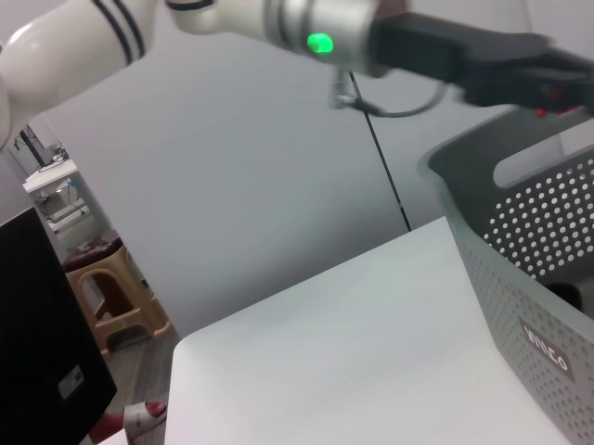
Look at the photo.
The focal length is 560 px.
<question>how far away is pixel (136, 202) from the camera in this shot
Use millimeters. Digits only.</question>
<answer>779</answer>
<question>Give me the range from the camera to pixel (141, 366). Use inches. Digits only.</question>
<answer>92.0</answer>
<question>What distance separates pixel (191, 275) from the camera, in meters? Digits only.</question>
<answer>0.827</answer>
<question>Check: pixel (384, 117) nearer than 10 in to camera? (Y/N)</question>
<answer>N.</answer>
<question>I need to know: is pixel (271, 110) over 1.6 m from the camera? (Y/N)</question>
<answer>N.</answer>
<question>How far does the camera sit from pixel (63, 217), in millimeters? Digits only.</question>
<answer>4161</answer>
